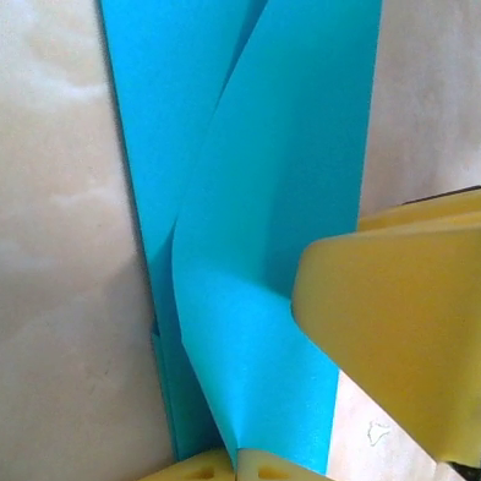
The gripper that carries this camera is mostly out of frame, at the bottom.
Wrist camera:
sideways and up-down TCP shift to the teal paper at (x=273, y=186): Right 7 millimetres / up 50 millimetres.
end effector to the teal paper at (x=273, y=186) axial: 25 millimetres.
